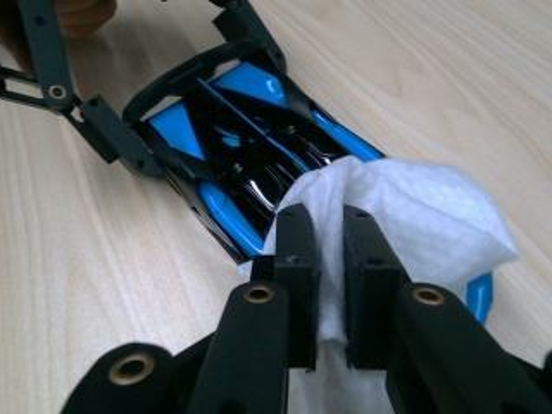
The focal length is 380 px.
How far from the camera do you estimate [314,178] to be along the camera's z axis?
4.01 inches

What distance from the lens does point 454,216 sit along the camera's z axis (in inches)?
3.91

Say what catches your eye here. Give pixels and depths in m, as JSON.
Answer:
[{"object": "car", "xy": [237, 130], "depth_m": 0.146}, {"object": "crumpled white wipe", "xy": [421, 214], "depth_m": 0.098}]

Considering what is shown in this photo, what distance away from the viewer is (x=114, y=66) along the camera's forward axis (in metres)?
0.216

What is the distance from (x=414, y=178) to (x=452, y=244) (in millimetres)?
24

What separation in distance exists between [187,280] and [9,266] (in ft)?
0.243

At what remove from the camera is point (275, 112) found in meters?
0.149

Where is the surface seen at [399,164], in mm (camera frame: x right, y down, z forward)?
(39, -13, 118)

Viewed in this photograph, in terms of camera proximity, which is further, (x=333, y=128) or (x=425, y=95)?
(x=425, y=95)

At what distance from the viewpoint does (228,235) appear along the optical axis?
13.0cm

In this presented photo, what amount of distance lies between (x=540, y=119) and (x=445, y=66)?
0.053 m

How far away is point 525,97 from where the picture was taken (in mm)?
178

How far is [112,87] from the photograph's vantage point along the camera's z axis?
0.206 m

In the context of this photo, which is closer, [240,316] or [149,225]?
[240,316]

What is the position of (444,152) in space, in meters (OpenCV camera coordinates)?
(0.075, -0.024, 0.165)

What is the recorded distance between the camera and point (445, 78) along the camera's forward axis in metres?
0.190

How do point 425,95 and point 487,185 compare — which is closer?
point 487,185

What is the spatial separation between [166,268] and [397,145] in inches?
4.43
